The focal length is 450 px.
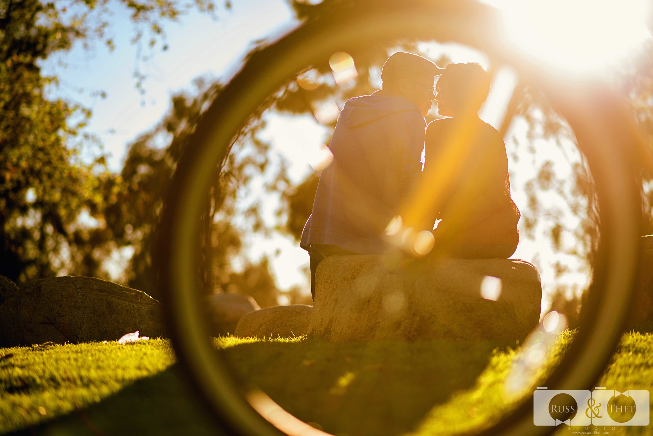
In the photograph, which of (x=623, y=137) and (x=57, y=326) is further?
(x=57, y=326)

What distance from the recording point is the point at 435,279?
11.8 ft

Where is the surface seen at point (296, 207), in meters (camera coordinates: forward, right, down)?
(13.17, -0.88, -0.29)

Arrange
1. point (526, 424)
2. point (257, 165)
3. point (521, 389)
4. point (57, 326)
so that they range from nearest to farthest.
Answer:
1. point (526, 424)
2. point (521, 389)
3. point (57, 326)
4. point (257, 165)

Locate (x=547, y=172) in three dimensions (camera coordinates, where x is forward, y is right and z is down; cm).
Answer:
(1028, 505, -104)

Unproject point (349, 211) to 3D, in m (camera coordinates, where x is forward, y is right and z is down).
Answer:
(3.86, 0.20, -0.06)

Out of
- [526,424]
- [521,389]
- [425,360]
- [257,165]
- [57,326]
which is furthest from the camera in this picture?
[257,165]

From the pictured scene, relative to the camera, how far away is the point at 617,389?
2.50 m

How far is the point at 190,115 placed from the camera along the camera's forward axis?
1.89m

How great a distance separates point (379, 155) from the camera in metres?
3.85

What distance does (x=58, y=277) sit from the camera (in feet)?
21.1

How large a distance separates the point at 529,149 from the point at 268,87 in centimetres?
788

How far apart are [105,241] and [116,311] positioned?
2218 centimetres

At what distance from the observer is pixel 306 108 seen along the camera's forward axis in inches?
281

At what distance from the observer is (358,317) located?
3.63 metres

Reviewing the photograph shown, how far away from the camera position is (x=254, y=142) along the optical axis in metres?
8.52

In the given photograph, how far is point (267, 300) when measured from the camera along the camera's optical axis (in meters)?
32.1

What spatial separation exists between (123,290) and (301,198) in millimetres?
7131

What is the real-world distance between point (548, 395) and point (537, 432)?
142 mm

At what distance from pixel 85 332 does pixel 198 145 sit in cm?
526

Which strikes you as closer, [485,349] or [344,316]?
[485,349]

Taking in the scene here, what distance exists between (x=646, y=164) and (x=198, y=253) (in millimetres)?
2009

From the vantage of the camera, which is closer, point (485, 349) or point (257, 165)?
point (485, 349)
